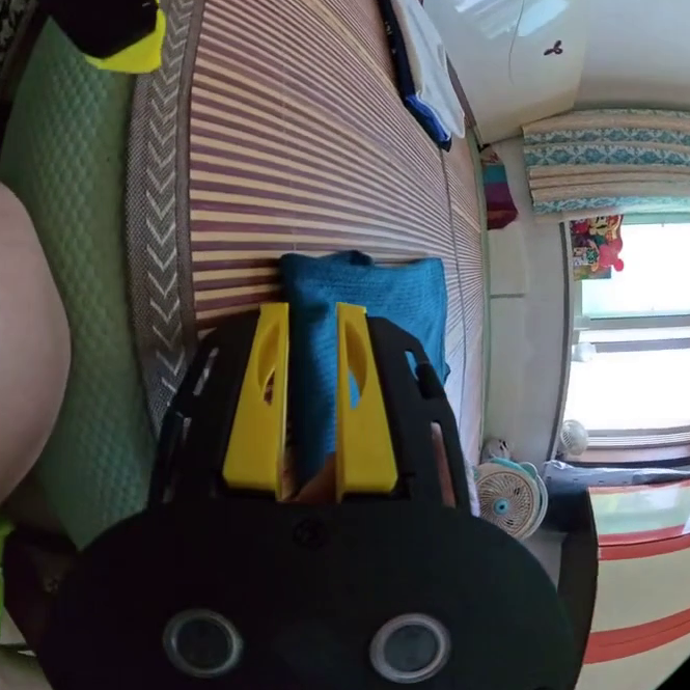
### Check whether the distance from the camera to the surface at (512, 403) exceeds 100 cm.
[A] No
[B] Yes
B

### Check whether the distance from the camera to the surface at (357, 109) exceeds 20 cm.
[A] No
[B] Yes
B

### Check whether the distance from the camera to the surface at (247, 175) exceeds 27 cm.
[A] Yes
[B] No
B

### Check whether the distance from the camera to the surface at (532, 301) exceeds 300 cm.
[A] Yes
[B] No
B

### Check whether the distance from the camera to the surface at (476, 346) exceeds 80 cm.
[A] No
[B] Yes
B

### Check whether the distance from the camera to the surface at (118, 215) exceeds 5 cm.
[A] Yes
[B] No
A

